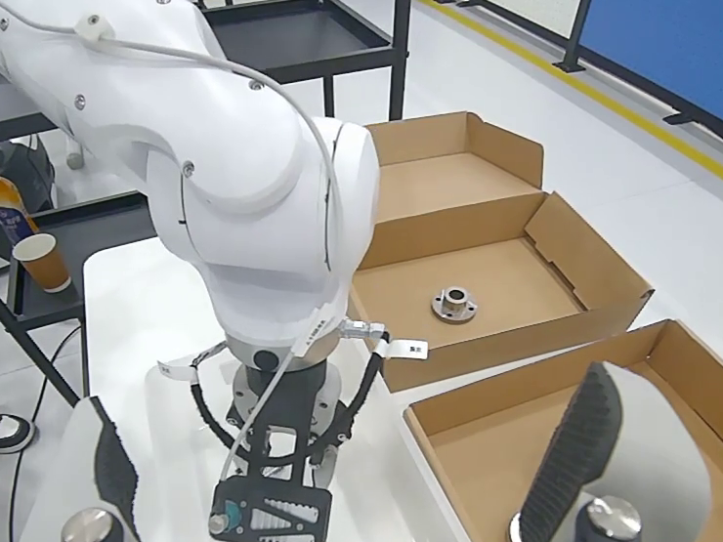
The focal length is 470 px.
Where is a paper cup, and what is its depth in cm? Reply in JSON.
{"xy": [38, 254], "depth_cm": 86.1}
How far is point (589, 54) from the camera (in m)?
2.356
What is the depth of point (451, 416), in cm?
48.1
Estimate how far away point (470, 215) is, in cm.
64.8
